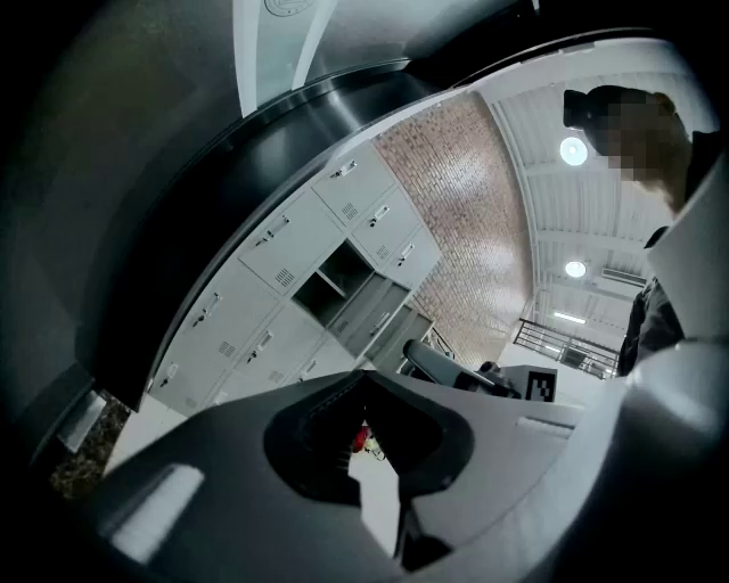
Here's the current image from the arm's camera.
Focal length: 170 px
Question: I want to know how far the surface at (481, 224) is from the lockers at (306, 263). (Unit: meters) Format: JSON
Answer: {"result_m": 2.52}

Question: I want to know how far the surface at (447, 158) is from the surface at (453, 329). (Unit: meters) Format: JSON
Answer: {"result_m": 2.24}

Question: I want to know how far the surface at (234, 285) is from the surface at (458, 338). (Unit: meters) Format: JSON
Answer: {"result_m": 2.82}

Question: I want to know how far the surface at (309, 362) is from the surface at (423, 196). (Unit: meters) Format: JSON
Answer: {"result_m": 1.74}

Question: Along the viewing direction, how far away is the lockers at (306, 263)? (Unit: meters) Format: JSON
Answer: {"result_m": 0.78}

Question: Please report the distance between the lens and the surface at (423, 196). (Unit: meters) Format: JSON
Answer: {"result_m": 1.55}

